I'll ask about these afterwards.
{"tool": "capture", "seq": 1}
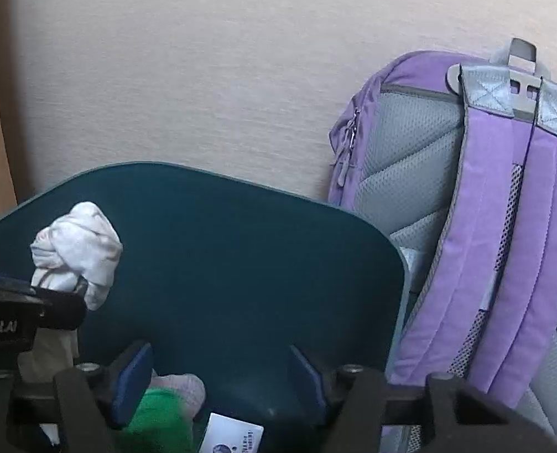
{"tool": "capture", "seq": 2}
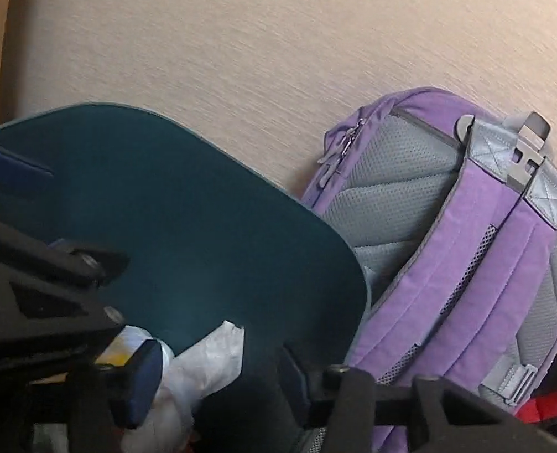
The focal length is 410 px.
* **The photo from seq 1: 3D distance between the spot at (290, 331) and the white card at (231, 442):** 14 cm
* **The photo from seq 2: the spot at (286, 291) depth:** 28 cm
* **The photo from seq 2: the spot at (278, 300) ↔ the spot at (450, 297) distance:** 17 cm
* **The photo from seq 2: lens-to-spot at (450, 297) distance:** 35 cm
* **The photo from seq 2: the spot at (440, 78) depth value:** 42 cm
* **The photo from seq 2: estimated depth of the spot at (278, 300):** 29 cm
